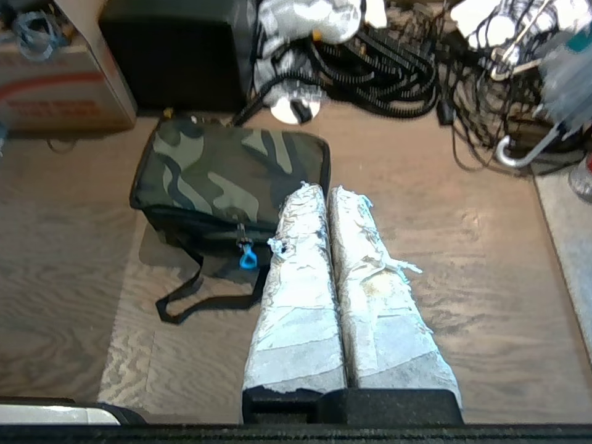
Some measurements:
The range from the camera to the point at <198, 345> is 0.700 m.
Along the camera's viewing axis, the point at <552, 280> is 0.743 m out.
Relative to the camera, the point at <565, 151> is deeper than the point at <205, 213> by 0.232 m.
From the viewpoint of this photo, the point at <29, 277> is 0.762 m away.
